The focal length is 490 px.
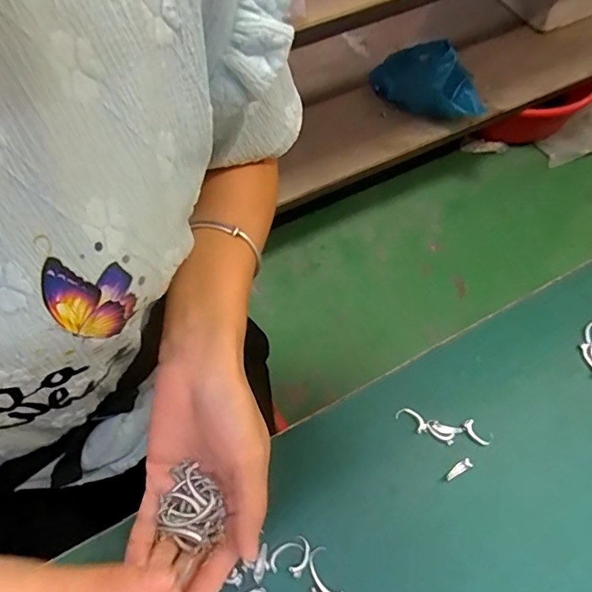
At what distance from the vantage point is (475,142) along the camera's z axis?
4.513ft

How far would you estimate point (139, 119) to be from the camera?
204 mm

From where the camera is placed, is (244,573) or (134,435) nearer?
(244,573)

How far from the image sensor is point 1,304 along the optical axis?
196 millimetres

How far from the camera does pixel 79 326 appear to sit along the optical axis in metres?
0.216

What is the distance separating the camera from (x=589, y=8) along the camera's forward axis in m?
1.244

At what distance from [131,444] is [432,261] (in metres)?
0.978

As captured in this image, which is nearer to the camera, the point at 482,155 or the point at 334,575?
the point at 334,575

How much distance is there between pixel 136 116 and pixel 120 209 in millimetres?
40

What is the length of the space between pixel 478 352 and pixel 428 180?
3.559ft

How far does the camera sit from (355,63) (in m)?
1.294

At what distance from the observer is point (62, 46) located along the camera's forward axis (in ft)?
0.590

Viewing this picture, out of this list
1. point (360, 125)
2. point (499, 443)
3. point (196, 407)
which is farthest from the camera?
point (360, 125)

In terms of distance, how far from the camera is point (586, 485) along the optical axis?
31.3 centimetres

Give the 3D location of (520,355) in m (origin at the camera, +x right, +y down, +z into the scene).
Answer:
(0.164, 0.044, 0.356)

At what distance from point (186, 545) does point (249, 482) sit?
0.057 meters

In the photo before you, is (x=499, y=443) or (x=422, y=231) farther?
(x=422, y=231)

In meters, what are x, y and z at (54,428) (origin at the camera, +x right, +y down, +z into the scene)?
(-0.159, 0.087, 0.320)

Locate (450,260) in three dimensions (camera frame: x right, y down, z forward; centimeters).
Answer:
(39.4, -9.0, 123.9)

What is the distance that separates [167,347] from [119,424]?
5.74 inches

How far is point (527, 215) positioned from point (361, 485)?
3.952 feet

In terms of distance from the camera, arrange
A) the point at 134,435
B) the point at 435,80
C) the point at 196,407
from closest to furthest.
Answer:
the point at 196,407 → the point at 134,435 → the point at 435,80

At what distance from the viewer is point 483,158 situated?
1.353 m
